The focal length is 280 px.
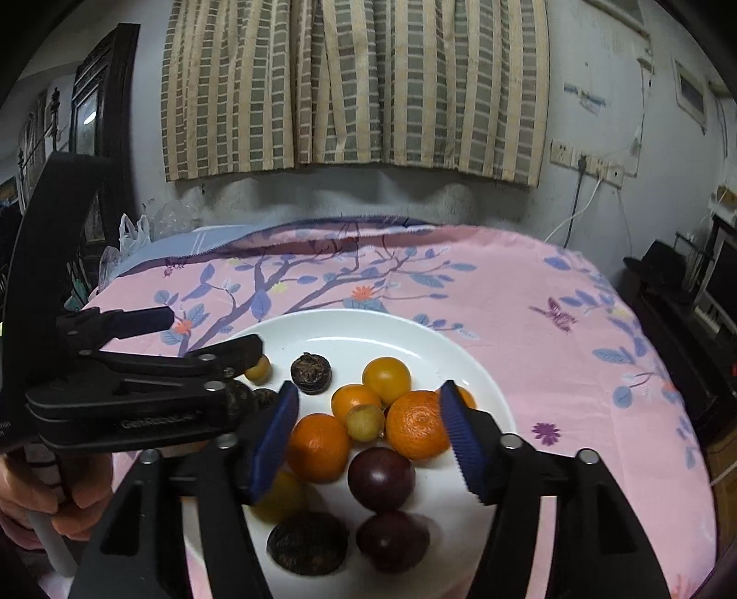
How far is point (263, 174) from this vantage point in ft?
3.050

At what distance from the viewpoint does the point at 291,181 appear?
3.071 ft

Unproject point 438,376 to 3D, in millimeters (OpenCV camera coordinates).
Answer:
(59, 54, 236)

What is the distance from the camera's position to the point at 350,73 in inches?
23.68

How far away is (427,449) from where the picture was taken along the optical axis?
148 millimetres

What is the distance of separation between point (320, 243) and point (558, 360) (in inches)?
15.05

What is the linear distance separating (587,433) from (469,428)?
0.196m

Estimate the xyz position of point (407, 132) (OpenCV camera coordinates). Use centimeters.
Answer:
(10.8, -52.6, 69.9)

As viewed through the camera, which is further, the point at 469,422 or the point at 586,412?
the point at 586,412

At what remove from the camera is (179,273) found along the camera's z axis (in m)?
0.392

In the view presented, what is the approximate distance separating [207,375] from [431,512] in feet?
0.507

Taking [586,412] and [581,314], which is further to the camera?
[581,314]

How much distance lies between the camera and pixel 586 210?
29.78 inches

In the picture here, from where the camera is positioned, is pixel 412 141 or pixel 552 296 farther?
pixel 412 141

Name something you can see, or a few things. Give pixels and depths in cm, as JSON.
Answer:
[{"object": "white plate", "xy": [368, 327], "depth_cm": 27.1}, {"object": "pink cloth", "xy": [552, 295], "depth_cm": 36.4}, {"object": "oranges", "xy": [417, 423], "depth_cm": 15.3}, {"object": "plastic bag", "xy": [134, 230], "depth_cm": 90.6}]

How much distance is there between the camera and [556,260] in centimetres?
43.5

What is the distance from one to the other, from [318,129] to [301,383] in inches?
32.15

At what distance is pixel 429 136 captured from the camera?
2.298 ft
